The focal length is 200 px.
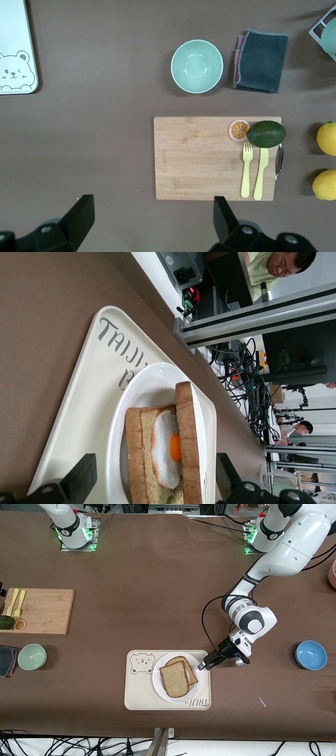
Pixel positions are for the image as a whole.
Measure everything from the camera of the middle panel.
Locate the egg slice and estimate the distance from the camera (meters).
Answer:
[166,449], 0.235 meters

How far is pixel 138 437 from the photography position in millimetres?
203

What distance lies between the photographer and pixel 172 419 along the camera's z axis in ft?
0.858

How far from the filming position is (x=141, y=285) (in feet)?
1.042

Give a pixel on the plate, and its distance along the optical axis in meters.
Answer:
(137, 394), 0.235 meters

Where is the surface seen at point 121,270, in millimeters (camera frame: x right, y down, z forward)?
(-67, -151, 277)

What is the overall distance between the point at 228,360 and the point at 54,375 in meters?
0.553

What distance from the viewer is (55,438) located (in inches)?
6.47

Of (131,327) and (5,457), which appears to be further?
(131,327)

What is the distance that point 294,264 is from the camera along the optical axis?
4.065 ft

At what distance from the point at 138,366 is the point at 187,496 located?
166mm

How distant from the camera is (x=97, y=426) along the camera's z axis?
0.679ft

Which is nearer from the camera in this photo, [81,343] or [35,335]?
[35,335]

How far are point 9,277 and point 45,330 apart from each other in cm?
4.4

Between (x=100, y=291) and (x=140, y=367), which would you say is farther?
(x=140, y=367)

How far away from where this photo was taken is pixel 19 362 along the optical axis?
0.156 metres

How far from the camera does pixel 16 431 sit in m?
0.148

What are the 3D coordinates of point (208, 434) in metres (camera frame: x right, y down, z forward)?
(0.087, 0.123, 0.463)

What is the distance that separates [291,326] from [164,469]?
30.2 centimetres
